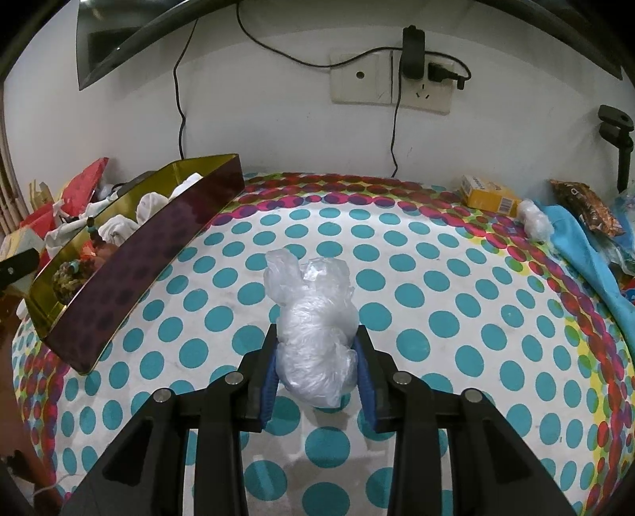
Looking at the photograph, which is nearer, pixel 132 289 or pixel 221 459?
pixel 221 459

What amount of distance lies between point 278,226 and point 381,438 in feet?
0.73

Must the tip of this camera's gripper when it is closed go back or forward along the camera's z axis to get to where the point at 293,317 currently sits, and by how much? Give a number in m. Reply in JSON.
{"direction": "back", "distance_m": 0.022}

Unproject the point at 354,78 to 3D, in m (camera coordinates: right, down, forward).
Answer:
(0.052, -0.262, 0.257)

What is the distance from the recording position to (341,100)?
0.939ft

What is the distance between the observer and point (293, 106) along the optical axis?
30.8 centimetres

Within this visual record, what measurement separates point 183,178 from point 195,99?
0.15m

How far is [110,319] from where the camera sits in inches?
6.11

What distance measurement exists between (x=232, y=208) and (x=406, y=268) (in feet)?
0.75

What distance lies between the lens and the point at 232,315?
6.95 inches

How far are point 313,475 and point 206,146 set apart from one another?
488mm

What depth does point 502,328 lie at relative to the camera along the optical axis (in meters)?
0.15

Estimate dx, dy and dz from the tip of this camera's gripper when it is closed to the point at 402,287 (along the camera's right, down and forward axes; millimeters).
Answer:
(67, -22, 57)

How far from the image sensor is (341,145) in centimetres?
33.7

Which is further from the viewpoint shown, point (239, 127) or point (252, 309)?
point (239, 127)

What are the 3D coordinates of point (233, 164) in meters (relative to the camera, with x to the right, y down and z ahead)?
(-0.114, -0.146, 0.303)

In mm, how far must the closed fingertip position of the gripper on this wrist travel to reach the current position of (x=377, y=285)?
81

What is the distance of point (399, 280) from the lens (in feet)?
0.63

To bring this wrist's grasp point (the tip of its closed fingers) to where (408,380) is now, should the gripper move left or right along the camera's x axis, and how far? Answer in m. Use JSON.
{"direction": "right", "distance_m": 0.030}

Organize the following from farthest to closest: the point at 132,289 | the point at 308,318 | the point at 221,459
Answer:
the point at 132,289
the point at 308,318
the point at 221,459

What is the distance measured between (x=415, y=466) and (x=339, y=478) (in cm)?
8.4

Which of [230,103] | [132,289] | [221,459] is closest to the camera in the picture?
[221,459]

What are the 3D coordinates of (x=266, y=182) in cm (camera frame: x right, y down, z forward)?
(-7.6, -13.4, 35.4)

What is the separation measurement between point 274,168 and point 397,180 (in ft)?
0.67

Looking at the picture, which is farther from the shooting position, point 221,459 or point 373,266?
point 373,266

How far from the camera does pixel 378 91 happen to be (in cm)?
26.2

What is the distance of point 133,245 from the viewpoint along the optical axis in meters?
0.18
